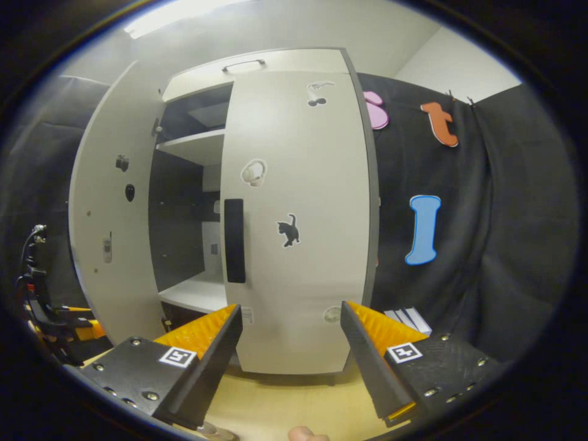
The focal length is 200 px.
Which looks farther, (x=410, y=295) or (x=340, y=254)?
(x=410, y=295)

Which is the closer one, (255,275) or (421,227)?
(255,275)

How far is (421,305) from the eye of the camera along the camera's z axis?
63.7 cm

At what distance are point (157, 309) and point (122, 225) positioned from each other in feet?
0.89

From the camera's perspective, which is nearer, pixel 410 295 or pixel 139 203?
pixel 139 203

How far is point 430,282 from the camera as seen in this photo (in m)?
0.62

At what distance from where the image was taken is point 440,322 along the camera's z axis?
605 millimetres

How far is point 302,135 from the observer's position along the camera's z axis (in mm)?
319

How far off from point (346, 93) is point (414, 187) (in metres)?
0.48

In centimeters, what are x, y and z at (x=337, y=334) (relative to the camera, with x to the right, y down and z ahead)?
(8.8, 25.8, 32.6)

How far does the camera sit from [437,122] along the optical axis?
561 millimetres

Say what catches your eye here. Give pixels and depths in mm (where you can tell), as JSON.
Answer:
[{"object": "wooden table", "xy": [287, 401]}, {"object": "tall pale grey cabinet", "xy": [263, 61]}, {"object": "black vertical handle", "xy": [234, 240], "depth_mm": 313}]

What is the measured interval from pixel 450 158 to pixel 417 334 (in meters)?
0.81

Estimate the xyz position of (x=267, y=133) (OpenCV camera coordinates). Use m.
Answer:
(-0.046, -0.180, 0.326)

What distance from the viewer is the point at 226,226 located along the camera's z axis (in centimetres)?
31.2

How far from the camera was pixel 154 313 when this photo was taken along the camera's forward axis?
369 millimetres

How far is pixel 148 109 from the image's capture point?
0.31 metres

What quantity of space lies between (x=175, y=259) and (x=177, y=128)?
0.45 meters
